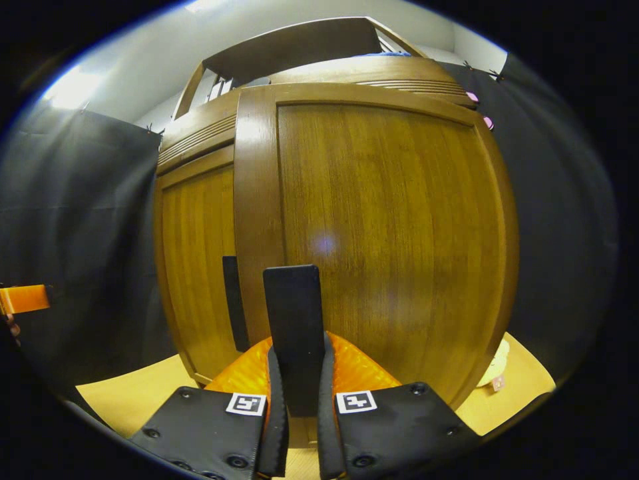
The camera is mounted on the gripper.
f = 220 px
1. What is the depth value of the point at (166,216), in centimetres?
Maybe 30.8 centimetres.
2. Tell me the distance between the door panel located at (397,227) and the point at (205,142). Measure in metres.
I get 0.330 metres.
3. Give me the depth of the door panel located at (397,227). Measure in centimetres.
Approximately 14.3 centimetres.
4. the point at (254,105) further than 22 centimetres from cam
nope
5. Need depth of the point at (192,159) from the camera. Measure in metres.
It's 0.294 metres away.
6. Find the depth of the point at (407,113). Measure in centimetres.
Estimated at 14.2 centimetres.
